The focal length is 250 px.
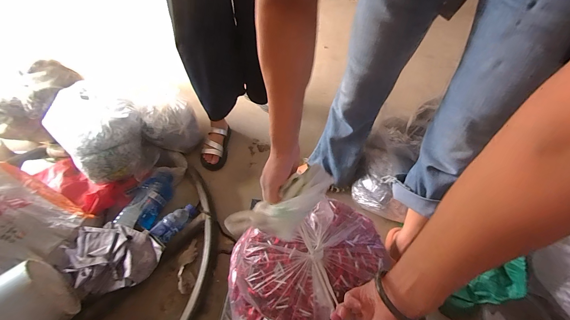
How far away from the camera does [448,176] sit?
562 mm

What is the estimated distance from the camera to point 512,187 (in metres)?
0.212

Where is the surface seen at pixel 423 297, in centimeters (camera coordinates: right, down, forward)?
(15.4, 15.4, 28.1)

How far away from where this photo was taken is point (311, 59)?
0.394 meters

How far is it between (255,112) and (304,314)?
996 millimetres

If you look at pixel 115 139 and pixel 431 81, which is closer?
pixel 115 139

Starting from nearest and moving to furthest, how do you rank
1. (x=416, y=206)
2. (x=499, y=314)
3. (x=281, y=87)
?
1. (x=281, y=87)
2. (x=416, y=206)
3. (x=499, y=314)

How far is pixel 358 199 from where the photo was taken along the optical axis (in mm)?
883

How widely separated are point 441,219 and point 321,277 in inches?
9.17

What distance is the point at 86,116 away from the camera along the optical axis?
930mm

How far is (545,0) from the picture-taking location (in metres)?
0.337

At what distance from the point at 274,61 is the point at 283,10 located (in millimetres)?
65

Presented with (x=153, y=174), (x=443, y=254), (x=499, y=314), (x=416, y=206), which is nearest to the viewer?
(x=443, y=254)

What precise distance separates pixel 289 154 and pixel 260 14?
8.33 inches

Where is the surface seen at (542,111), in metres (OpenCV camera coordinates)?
(0.202, -0.038, 0.199)

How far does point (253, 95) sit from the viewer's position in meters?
1.121

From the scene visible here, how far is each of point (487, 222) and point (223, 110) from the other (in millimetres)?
958

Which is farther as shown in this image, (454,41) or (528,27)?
(454,41)

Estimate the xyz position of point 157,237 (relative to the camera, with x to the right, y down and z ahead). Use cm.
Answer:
(-39.6, 23.9, 78.4)

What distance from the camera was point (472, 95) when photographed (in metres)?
0.451

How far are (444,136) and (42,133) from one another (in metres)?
1.345

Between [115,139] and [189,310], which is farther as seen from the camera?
[115,139]

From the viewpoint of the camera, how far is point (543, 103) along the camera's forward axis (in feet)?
0.651
